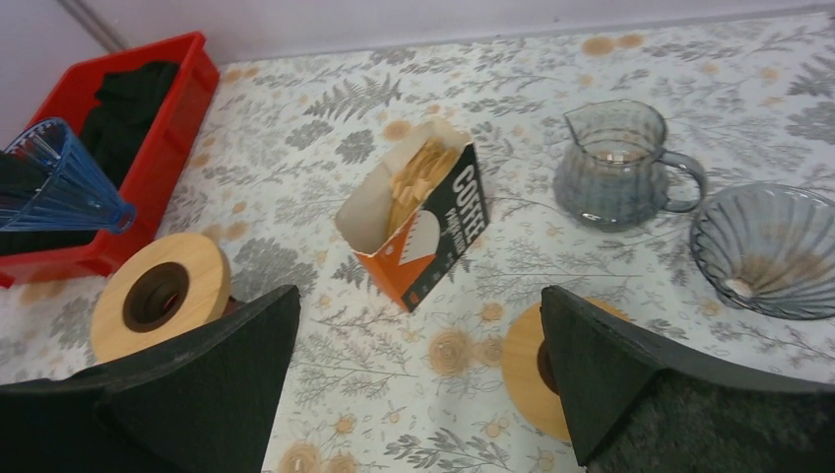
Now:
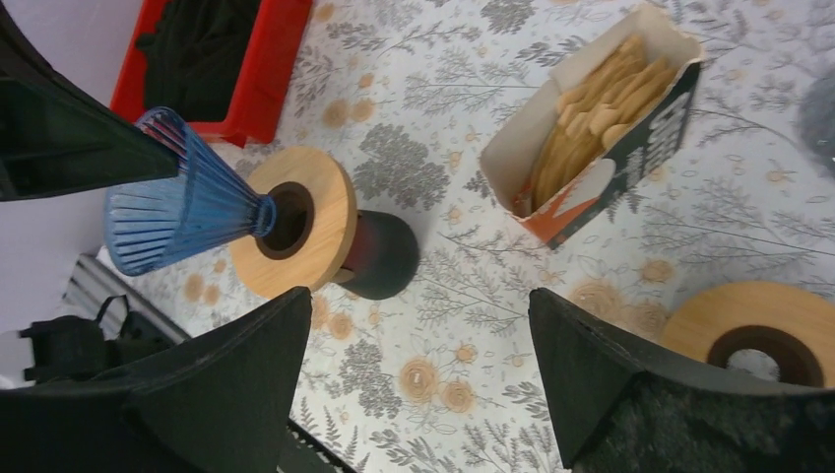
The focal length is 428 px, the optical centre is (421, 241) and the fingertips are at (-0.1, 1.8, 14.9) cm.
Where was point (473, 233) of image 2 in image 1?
[342, 313]
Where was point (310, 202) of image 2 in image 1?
[185, 276]
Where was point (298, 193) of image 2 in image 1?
[173, 271]
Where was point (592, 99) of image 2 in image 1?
[413, 177]
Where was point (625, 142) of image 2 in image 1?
[436, 195]
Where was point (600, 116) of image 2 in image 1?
[420, 187]
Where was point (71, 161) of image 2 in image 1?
out of view
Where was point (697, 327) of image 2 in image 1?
[525, 340]
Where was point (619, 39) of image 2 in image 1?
[424, 139]
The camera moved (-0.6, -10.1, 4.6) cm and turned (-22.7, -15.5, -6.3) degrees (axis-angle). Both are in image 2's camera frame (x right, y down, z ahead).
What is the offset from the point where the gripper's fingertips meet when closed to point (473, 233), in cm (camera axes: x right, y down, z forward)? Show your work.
Same point in image 1: (342, 313)
Lens distortion: small
With the camera's turn undone = (342, 313) rotated by (22.7, 15.5, 6.3) degrees = (462, 138)
Parallax in y = 138 - 233 = -95 px
Pixels from centre = 138 - 241 = -103 px
Depth = (focal length · move down - pixels from centre · move ahead) / parallax = (428 · (-10.1) - (-103) · 4.6) / (-95) = (-4322.8 - (-473.8)) / (-95) = -3849 / (-95) = 40.5 cm
Right of the camera = (x - centre x) · depth / focal length = (473 - 421) · 40.5 / 428 = 4.9 cm
Down from the camera = (y - centre y) · depth / focal length = (233 - 241) · 40.5 / 428 = -0.8 cm
From the fingertips = (right, down, depth) - fingertips = (4.9, -0.8, 40.5) - (-0.1, 1.8, 14.9) = (5.0, -2.6, 25.6) cm
Would closing now pinch that exact spot? no
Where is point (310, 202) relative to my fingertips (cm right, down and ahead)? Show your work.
Same point in image 1: (185, 276)
Lens distortion: small
With the camera's turn undone = (185, 276) rotated by (22.7, 15.5, 6.3) degrees = (319, 87)
Parallax in y = 87 - 202 = -115 px
Pixels from centre = 87 - 241 = -154 px
Depth = (focal length · move down - pixels from centre · move ahead) / parallax = (428 · (-10.1) - (-154) · 4.6) / (-115) = (-4322.8 - (-708.4)) / (-115) = -3614.4 / (-115) = 31.4 cm
Right of the camera = (x - centre x) · depth / focal length = (310 - 421) · 31.4 / 428 = -8.1 cm
Down from the camera = (y - centre y) · depth / focal length = (202 - 241) · 31.4 / 428 = -2.9 cm
From the fingertips = (right, down, depth) - fingertips = (-8.1, -2.9, 31.4) - (-0.1, 1.8, 14.9) = (-8.0, -4.7, 16.5) cm
Would closing now pinch that exact spot? no
